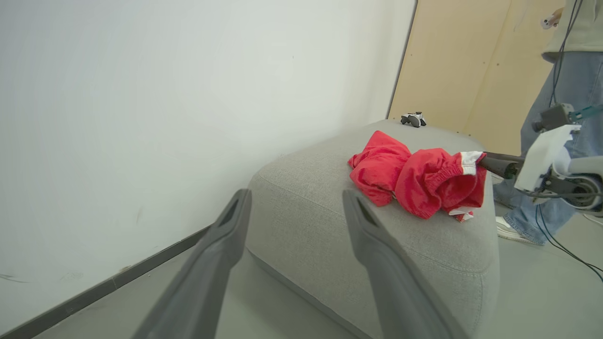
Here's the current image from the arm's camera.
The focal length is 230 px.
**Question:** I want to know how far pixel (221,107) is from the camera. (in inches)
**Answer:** 28.7

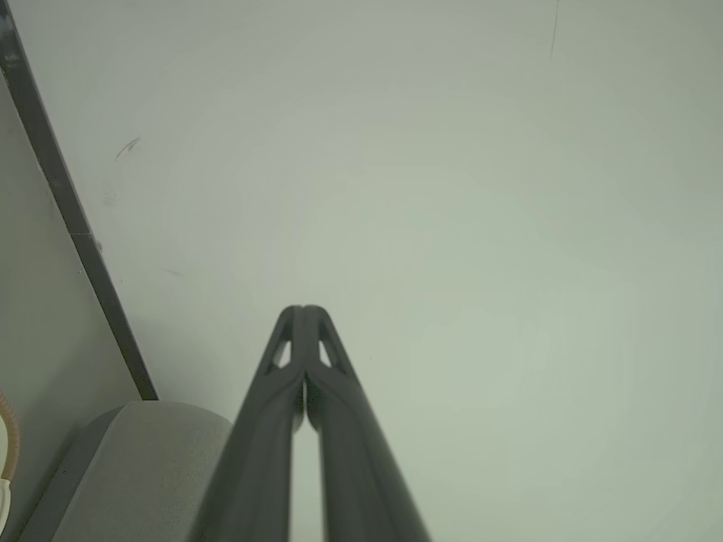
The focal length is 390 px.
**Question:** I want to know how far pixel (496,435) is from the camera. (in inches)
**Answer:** 42.3

